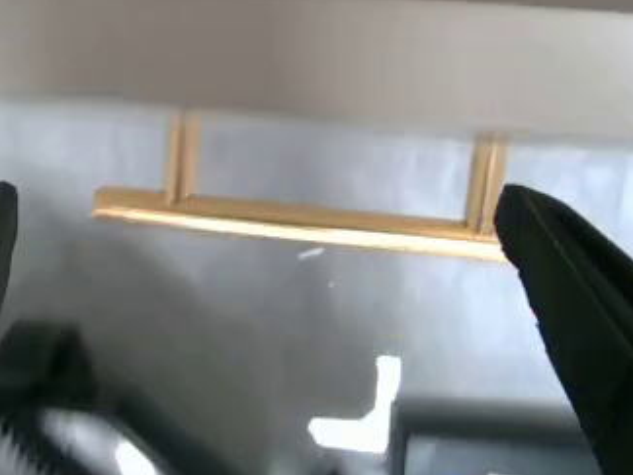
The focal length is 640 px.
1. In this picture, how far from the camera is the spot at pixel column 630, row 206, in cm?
About 28.4 centimeters
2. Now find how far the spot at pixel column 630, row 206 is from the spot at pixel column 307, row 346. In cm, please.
About 14.5 centimeters
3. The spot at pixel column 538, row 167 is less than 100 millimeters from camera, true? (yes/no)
No
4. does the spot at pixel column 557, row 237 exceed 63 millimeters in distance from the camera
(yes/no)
Yes
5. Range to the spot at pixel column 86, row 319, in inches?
About 10.9 inches
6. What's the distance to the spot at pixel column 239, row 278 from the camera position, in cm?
About 27.6 centimeters
